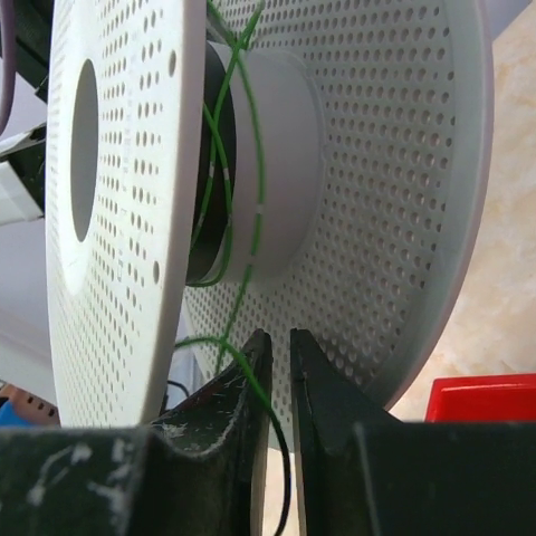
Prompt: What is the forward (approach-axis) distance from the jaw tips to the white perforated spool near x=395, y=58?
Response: around 33 mm

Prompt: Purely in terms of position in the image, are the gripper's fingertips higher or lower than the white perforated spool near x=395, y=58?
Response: lower

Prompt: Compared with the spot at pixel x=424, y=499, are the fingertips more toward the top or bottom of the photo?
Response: top

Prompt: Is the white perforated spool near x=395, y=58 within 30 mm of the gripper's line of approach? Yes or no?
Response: no

